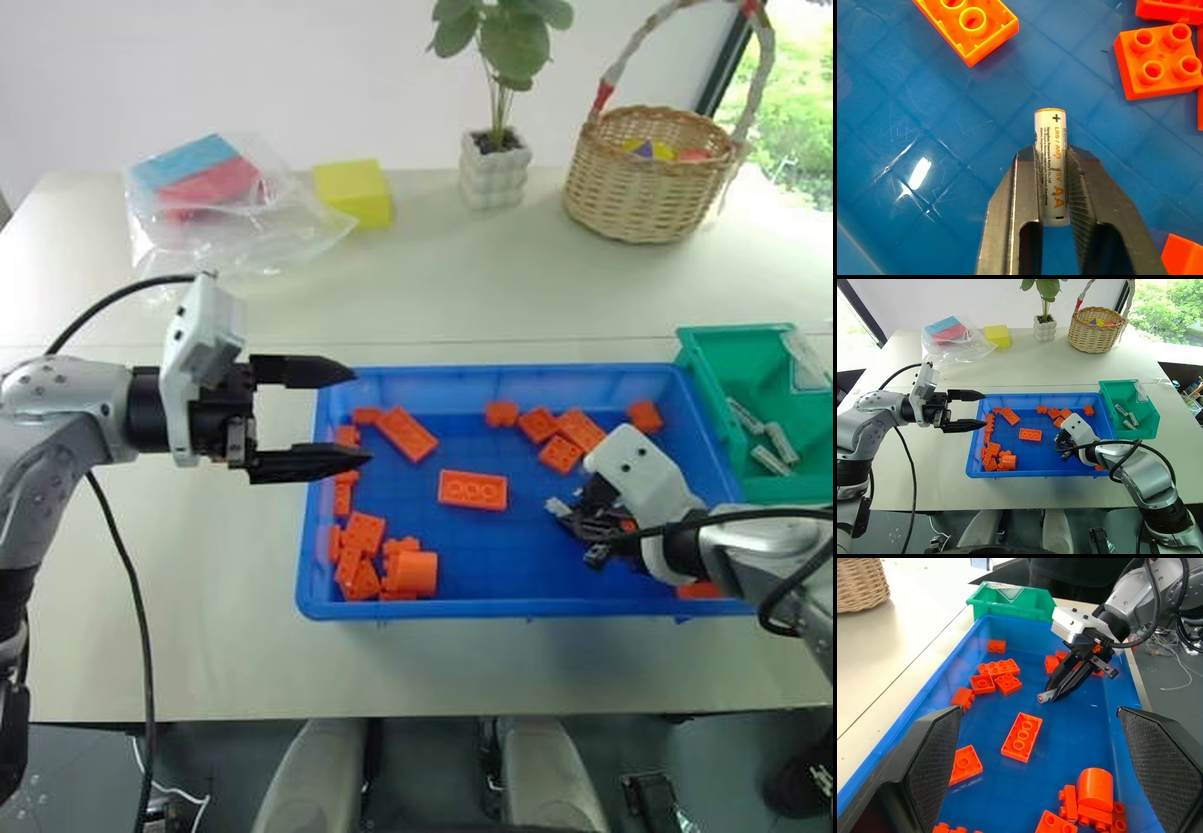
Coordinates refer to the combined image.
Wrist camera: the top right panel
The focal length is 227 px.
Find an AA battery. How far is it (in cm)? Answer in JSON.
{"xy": [1050, 163], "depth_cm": 9.1}
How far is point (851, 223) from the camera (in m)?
0.11
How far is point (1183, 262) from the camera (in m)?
0.09
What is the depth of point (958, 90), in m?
0.12
